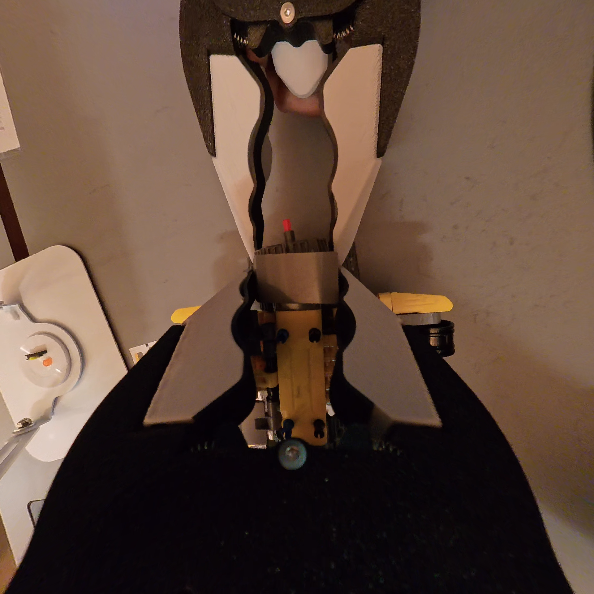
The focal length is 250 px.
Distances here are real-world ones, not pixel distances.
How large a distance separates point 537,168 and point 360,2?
8.40 inches

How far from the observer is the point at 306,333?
12.6 cm

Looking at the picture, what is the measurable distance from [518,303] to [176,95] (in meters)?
0.375

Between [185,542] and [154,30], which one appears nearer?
[185,542]

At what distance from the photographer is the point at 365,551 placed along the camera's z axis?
40mm

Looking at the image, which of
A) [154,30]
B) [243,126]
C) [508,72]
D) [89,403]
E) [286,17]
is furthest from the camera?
[89,403]

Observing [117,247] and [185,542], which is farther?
[117,247]

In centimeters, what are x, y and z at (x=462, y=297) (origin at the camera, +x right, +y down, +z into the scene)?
(15.2, 0.0, 22.8)

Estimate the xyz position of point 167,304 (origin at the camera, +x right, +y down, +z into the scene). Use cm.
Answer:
(-13.7, 0.8, 26.5)

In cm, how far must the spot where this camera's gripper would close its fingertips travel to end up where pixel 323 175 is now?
13.0

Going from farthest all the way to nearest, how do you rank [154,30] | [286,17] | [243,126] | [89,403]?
[89,403], [154,30], [243,126], [286,17]

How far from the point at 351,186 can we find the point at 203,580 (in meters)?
0.140

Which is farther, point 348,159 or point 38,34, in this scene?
point 38,34

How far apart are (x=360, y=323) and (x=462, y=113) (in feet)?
0.780

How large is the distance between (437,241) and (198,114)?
0.209 metres

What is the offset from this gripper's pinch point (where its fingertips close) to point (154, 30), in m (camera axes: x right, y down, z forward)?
(-0.136, -0.241, 0.086)

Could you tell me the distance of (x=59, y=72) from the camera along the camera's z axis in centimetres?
25.4

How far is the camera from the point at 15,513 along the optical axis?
1.036 ft

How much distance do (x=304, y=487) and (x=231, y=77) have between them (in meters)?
0.155

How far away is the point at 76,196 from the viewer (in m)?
0.265

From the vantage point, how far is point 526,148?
0.211 metres

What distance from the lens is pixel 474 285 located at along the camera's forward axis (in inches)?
8.91

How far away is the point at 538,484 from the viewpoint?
23.5 cm

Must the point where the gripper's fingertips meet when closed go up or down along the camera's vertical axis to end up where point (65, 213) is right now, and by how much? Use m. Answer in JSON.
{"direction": "up", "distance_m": 0.075}

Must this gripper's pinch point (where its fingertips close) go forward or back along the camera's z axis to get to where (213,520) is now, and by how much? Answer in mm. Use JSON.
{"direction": "back", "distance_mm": 110}

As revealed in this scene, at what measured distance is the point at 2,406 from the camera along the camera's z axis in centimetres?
30.1

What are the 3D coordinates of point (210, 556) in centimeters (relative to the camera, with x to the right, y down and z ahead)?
(-1.4, 4.1, 4.0)
